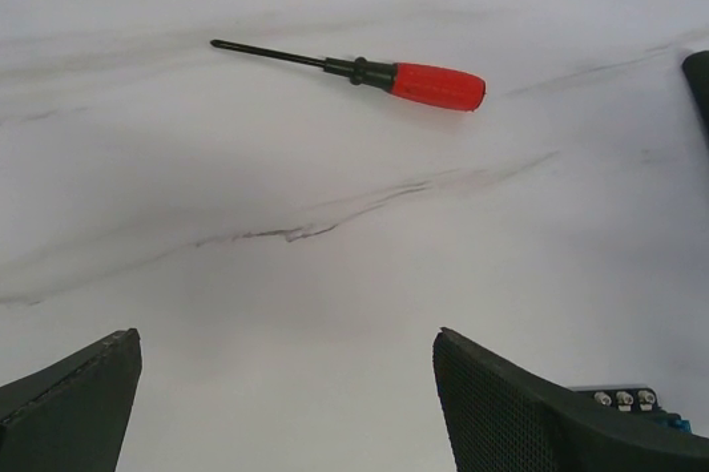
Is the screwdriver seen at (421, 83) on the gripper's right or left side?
right
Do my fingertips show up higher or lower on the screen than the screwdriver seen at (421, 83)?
lower
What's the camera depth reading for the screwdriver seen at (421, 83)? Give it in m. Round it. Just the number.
0.31
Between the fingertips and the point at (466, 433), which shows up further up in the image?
the fingertips
